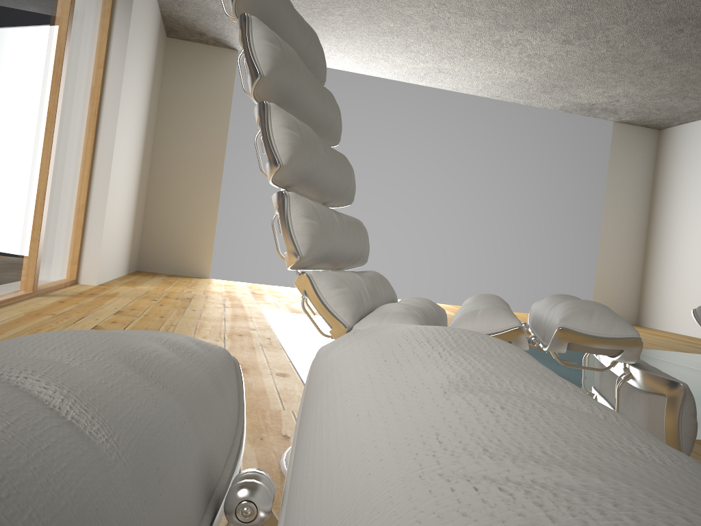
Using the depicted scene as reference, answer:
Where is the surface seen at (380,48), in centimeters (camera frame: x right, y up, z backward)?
(29, 190, -587)

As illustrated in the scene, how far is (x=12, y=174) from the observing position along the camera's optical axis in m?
2.74

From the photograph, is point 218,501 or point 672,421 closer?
point 218,501

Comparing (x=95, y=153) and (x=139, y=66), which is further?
(x=139, y=66)

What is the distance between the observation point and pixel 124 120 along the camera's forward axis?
4489mm

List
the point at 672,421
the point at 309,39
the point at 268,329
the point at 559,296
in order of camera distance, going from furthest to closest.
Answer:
the point at 268,329 > the point at 309,39 > the point at 559,296 > the point at 672,421

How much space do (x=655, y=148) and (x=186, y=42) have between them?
5721 mm

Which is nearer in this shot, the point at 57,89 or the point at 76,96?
the point at 57,89

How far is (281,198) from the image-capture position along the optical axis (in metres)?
1.02

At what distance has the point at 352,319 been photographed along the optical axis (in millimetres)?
1001

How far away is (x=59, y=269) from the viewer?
3785mm

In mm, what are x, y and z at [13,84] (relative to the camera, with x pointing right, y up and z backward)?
(-1452, 690, -2613)

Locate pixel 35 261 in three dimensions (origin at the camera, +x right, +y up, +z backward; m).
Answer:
(-1.67, -0.09, -3.21)

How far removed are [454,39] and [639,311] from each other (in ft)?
14.1

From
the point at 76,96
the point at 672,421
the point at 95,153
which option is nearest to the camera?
the point at 672,421

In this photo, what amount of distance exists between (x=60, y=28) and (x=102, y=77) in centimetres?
103

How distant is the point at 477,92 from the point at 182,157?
11.0 ft

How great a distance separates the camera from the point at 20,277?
3.03m

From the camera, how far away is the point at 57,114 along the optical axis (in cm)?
324

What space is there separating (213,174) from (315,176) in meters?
5.46

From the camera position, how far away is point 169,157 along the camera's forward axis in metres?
6.34

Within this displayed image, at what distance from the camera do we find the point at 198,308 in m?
3.62

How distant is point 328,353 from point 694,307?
24.3ft
